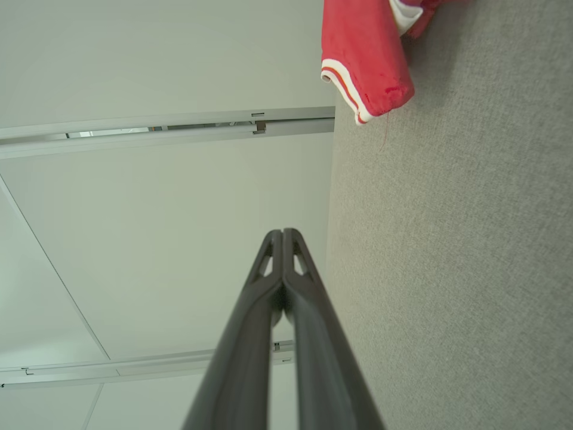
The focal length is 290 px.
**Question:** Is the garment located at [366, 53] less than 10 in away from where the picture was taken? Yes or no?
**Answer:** Yes.

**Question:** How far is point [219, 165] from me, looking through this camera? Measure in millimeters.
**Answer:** Estimated at 816 mm.

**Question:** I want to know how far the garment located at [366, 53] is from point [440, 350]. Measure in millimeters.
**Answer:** Somewhere around 227 mm.

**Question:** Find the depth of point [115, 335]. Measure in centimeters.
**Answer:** Roughly 109.8 cm from the viewpoint.

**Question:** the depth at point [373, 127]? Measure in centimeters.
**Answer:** The camera is 31.2 cm from point [373, 127].

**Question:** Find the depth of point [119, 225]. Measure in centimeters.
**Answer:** I'd say 86.6 cm.

